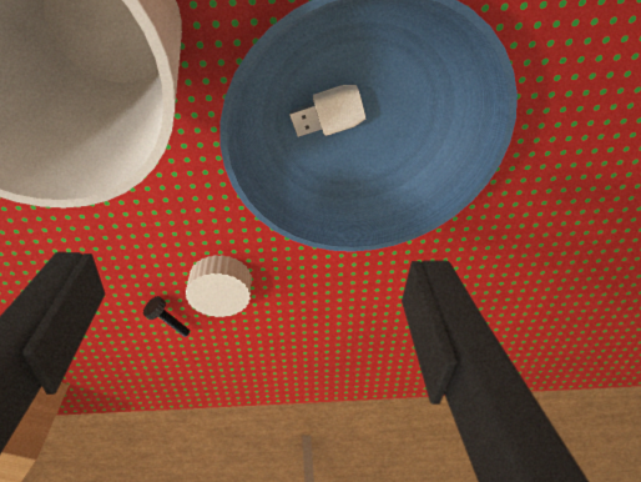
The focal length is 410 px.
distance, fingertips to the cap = 4.9 inches
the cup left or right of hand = Left
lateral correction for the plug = Right by 1.1 inches
